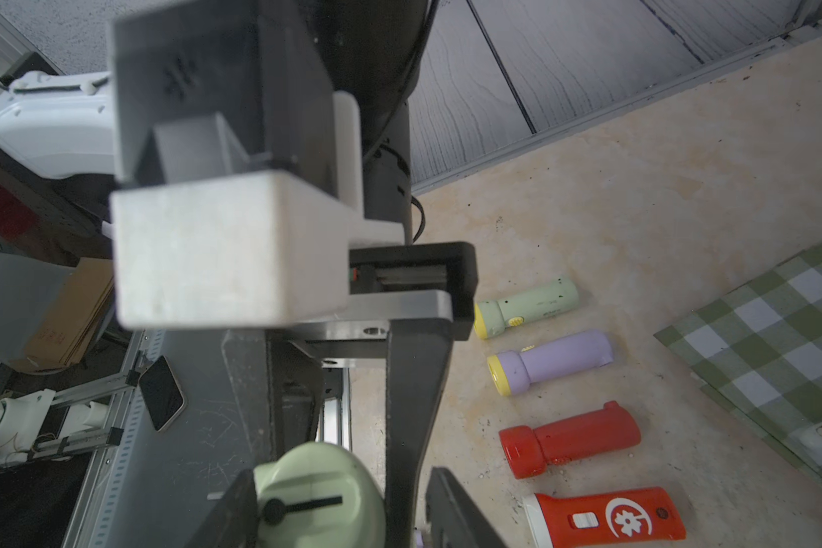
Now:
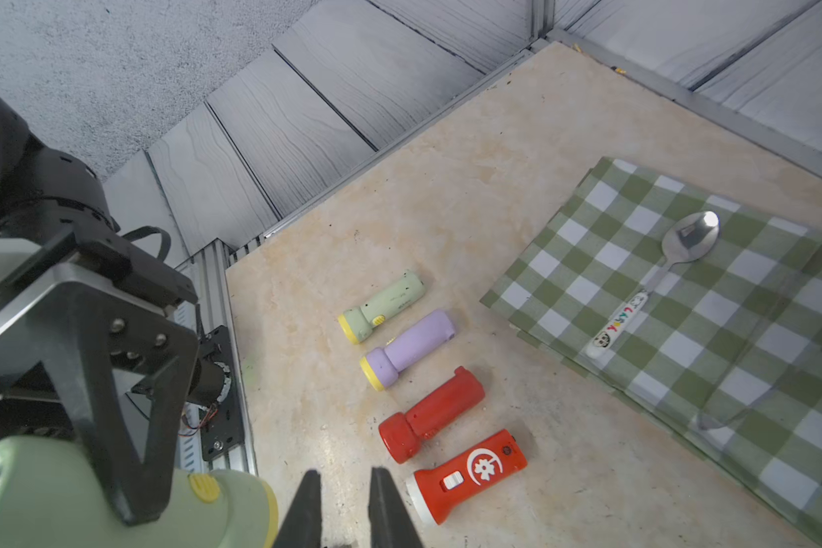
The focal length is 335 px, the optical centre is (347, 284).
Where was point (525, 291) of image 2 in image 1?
[720, 339]
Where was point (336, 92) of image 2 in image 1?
[513, 58]
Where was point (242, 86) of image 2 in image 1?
hidden
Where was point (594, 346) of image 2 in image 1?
[817, 435]
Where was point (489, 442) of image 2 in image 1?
[638, 495]
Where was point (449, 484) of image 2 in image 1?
[579, 523]
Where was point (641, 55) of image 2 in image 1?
out of view
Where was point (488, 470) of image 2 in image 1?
[633, 525]
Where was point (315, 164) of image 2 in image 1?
[460, 135]
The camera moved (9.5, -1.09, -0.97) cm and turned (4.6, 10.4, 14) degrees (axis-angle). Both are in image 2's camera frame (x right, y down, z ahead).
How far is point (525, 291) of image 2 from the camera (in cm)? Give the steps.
In image 1: (720, 339)
Lens distortion: small
With the camera's turn undone = (720, 339) rotated by (-4.6, -10.4, -14) degrees = (612, 284)
Parallax in x = 612 - 525 = 87 px
Pixels from centre = 612 - 347 = 265 px
Depth = (focal length × move right - pixels from centre × move ahead) / parallax = (335 × 9.5 - 265 × (-0.97)) / 87 = (3182.5 - (-257.05)) / 87 = 3439.55 / 87 = 39.5 cm
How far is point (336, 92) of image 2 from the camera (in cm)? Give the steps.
In image 1: (513, 58)
Lens distortion: small, but non-square pixels can throw off triangulation
Depth ≈ 57.4 cm
